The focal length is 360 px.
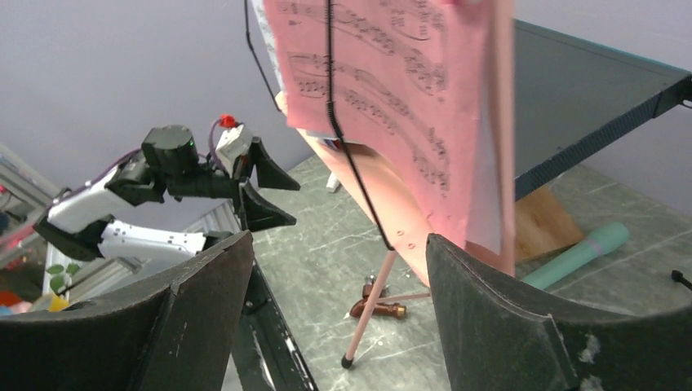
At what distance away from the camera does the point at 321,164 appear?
1033mm

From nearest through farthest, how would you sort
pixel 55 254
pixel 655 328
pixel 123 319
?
1. pixel 655 328
2. pixel 123 319
3. pixel 55 254

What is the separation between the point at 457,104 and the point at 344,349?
2.025 ft

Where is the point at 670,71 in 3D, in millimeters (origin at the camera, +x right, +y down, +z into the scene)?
(391, -151, 431)

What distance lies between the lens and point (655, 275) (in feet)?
1.897

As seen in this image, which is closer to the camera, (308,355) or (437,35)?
(437,35)

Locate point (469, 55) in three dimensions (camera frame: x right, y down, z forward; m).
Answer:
(0.037, -0.044, 0.113)

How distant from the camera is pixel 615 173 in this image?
0.712 metres

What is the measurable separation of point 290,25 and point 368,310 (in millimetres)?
426

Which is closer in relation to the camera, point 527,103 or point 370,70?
point 370,70

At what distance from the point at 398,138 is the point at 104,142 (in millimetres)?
864

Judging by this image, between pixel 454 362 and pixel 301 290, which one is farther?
pixel 301 290

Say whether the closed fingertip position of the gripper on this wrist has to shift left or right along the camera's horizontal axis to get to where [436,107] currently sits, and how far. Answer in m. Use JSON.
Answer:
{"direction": "right", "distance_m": 0.040}

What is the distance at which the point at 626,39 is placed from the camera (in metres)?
0.561

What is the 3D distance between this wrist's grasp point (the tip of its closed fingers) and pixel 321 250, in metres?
0.688

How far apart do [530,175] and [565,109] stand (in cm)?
11.3

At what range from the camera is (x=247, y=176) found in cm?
58.2

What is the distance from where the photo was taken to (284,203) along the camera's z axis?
0.973 m

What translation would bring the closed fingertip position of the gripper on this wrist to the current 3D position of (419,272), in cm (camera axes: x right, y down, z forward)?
(4.3, 2.6, 5.1)

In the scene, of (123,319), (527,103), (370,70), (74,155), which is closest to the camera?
(123,319)

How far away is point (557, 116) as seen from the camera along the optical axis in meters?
0.443

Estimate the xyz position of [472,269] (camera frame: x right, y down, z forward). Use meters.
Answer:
(0.033, 0.021, 0.098)

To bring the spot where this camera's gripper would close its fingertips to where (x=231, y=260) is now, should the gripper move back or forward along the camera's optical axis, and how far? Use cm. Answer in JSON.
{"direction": "back", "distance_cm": 3.1}

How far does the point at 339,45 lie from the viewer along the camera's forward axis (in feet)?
0.723

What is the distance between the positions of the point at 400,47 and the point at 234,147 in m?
0.403

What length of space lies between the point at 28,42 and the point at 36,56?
0.025 metres

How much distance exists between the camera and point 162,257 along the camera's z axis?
2.375ft
